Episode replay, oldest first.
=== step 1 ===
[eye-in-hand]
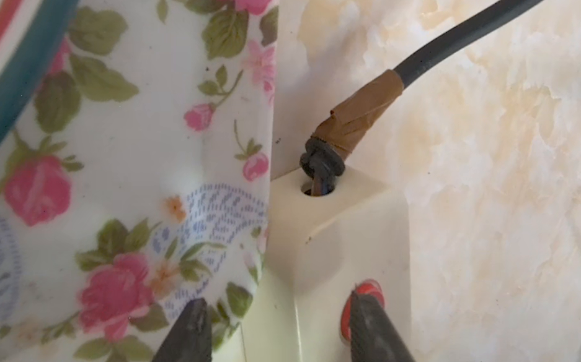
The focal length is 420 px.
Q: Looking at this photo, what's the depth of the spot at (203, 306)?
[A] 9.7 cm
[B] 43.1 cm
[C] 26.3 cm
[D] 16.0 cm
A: A
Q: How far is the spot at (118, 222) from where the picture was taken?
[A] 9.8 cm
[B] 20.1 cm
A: A
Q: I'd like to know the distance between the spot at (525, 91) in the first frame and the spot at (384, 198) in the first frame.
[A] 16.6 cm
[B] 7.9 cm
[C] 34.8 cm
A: A
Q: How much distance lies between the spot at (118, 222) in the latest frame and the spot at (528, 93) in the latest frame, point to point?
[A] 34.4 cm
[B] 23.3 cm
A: B
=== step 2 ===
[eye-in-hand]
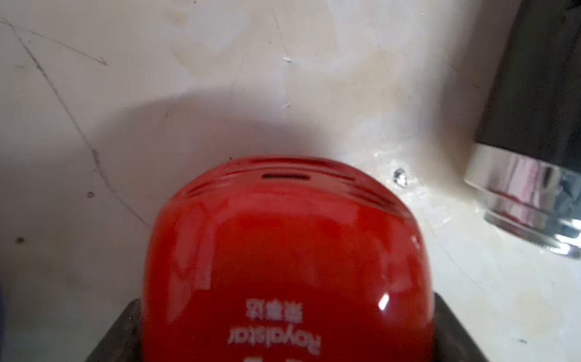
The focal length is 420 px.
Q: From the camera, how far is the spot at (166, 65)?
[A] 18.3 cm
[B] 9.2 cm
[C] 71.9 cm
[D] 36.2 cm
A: B
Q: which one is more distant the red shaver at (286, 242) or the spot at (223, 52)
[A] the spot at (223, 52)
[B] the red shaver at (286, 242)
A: A
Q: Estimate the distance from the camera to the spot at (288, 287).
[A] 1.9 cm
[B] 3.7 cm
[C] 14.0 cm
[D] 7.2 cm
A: D
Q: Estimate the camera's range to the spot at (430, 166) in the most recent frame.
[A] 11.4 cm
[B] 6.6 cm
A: A
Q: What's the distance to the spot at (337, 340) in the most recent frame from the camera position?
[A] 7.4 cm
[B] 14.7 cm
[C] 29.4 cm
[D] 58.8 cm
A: A
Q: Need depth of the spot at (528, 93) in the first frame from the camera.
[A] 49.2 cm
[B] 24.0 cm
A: B
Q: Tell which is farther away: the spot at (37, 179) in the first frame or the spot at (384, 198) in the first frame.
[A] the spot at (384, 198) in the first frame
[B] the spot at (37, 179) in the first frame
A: A
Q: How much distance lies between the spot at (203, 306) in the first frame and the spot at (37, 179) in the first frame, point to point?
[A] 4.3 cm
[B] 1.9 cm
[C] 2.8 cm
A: A
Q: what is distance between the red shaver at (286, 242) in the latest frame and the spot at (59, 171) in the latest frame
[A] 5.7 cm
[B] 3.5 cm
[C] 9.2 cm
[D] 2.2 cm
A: A
